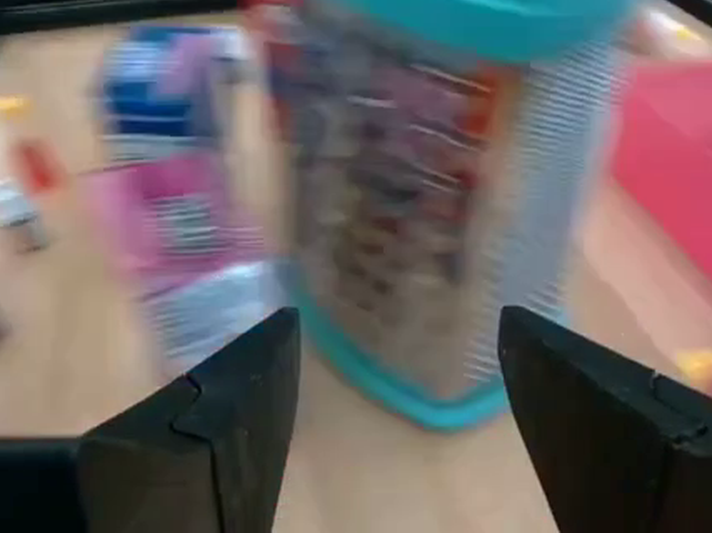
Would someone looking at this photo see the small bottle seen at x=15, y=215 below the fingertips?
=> No.
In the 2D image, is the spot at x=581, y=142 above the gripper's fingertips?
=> Yes.
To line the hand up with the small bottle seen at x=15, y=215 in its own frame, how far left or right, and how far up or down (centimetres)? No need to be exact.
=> Go 21 centimeters to the left and 5 centimeters down.
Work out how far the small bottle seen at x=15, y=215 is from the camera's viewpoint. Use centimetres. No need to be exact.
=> Its depth is about 32 centimeters.
